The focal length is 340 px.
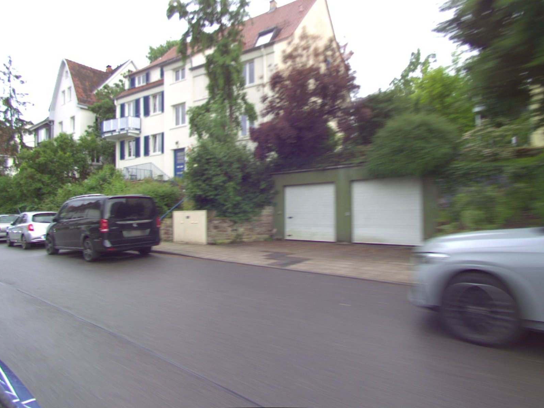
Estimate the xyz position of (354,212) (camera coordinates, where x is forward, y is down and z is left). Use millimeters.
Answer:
(12247, 298, -2989)

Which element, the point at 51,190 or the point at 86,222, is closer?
the point at 86,222

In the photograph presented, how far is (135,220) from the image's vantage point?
9852 mm

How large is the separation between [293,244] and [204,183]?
4083 mm

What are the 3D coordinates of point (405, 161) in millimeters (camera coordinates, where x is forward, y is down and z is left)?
(10456, -1267, -4117)

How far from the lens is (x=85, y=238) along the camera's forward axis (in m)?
10.1

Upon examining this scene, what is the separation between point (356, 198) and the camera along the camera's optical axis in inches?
481

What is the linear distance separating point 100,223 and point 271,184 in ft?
22.9

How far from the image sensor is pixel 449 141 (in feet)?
34.0

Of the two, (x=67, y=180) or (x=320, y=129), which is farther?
(x=67, y=180)

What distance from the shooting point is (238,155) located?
14.6m

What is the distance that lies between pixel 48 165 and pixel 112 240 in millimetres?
20939

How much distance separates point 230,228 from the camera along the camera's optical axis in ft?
42.3

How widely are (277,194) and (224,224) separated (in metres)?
2.78

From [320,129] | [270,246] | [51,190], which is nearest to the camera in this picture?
[270,246]

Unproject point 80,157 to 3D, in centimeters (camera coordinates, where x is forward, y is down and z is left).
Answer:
(2729, -367, 1545)

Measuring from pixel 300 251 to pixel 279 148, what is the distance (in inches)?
285

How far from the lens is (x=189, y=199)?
15.6 m

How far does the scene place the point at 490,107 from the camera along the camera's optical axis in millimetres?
8139

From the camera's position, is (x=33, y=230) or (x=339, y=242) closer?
(x=339, y=242)

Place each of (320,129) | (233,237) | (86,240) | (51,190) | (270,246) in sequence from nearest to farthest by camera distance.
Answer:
(86,240)
(270,246)
(320,129)
(233,237)
(51,190)

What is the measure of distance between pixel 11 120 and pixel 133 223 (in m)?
33.5

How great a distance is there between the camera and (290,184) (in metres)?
14.1
